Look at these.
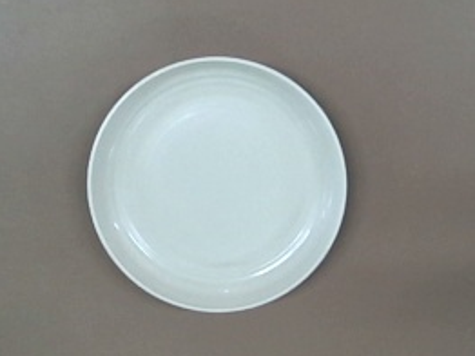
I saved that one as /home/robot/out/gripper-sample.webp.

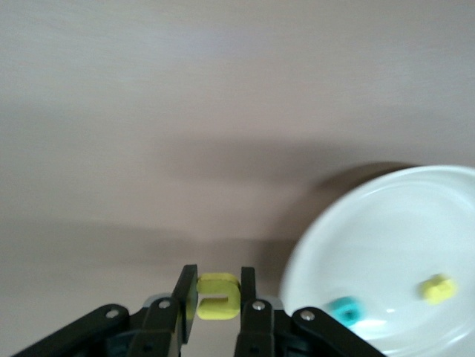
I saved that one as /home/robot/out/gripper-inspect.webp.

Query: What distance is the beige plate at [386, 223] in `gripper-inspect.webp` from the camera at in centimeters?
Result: 22.1
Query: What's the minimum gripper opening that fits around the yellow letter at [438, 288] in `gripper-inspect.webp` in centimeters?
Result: 2.9
